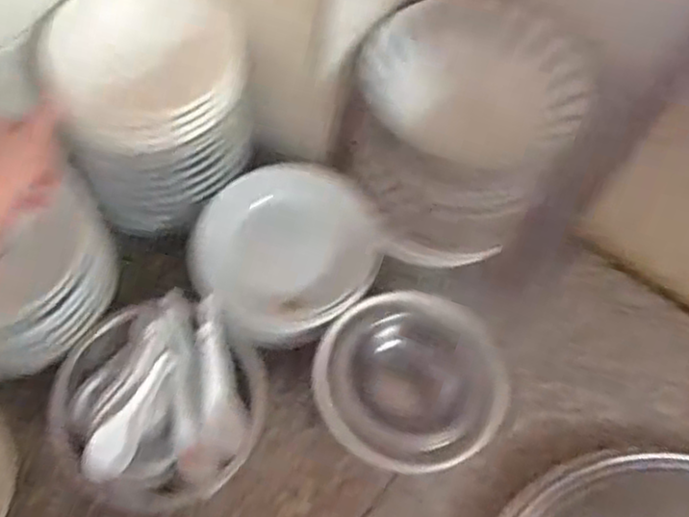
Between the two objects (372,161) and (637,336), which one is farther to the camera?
(637,336)

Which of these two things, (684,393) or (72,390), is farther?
(684,393)

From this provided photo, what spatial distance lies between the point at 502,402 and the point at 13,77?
556 mm

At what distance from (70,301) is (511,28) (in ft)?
1.591

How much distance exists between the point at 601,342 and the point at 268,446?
38.0cm

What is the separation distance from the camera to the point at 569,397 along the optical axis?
0.779m

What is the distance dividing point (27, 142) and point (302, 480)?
414 millimetres

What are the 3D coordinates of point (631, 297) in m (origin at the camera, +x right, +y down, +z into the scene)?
(0.318, 0.045, 0.849)

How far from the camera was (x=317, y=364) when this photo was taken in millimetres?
706

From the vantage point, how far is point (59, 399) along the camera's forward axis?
686 millimetres

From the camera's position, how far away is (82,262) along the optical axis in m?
0.638

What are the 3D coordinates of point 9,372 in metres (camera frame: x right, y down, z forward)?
(-0.299, 0.101, 0.622)

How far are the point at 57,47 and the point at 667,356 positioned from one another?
2.309 feet

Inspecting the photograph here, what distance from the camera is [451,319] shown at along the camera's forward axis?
724 millimetres

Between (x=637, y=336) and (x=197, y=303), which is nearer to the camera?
(x=197, y=303)

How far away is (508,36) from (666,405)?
0.415m

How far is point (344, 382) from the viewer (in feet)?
2.306

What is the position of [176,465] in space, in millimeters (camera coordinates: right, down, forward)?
(-157, 193, 664)

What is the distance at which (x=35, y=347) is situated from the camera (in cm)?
63.7

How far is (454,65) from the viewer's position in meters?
0.715

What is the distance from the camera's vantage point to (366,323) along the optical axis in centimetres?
72.0
